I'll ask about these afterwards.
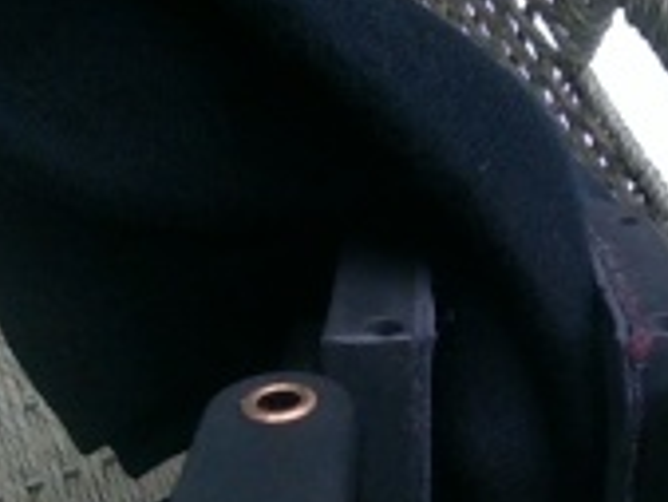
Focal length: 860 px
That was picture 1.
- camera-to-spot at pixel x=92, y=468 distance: 25.5 cm
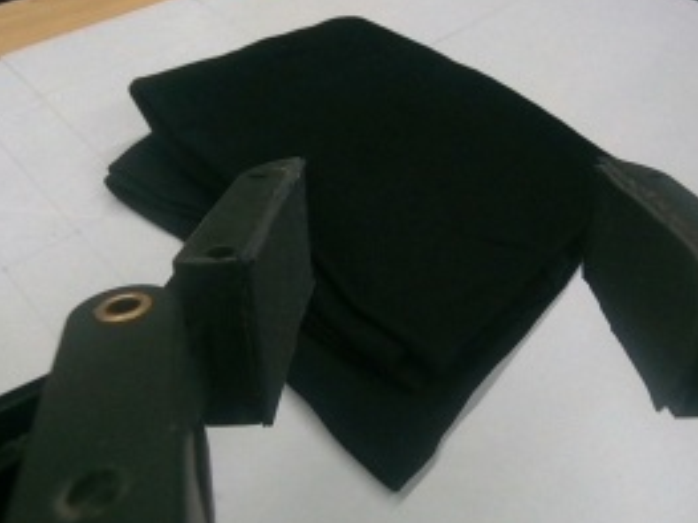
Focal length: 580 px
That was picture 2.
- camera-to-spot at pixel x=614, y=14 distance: 38.3 cm
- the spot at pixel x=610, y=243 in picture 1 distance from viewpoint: 10.1 cm
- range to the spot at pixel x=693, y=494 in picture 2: 18.2 cm
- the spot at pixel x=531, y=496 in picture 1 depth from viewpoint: 8.5 cm
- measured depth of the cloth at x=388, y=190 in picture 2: 24.3 cm
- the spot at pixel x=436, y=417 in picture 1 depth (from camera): 8.9 cm
